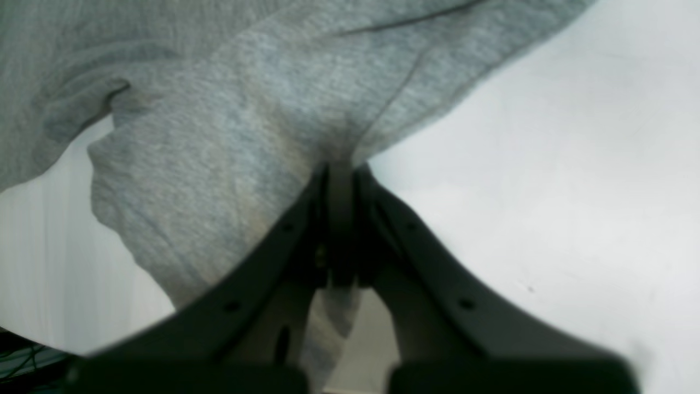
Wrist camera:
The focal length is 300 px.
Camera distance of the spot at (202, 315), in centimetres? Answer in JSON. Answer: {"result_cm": 5.6}
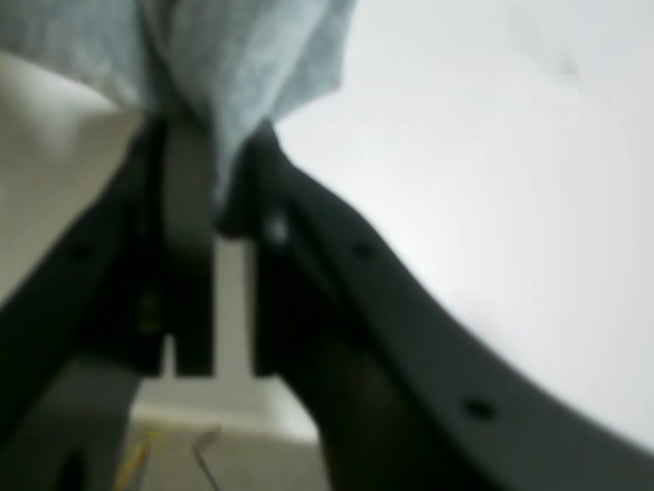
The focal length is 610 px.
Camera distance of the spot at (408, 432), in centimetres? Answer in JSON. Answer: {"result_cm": 6.6}
